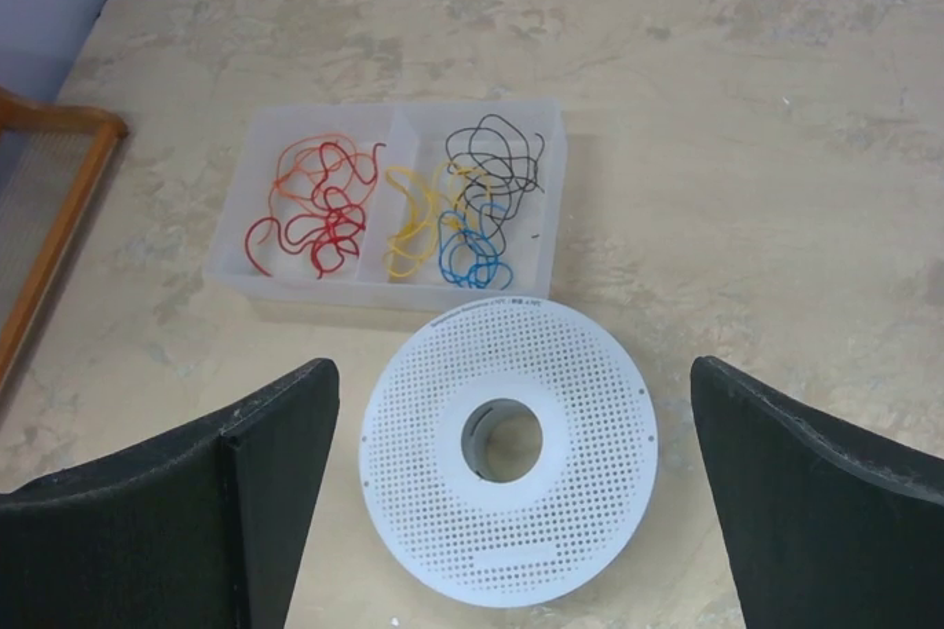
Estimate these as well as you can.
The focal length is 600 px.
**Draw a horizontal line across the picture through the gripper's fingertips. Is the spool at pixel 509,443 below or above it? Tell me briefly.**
The spool at pixel 509,443 appears below the gripper's fingertips in the picture.

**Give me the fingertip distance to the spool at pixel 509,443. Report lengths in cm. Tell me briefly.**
The distance from the fingertips to the spool at pixel 509,443 is 30.6 centimetres.

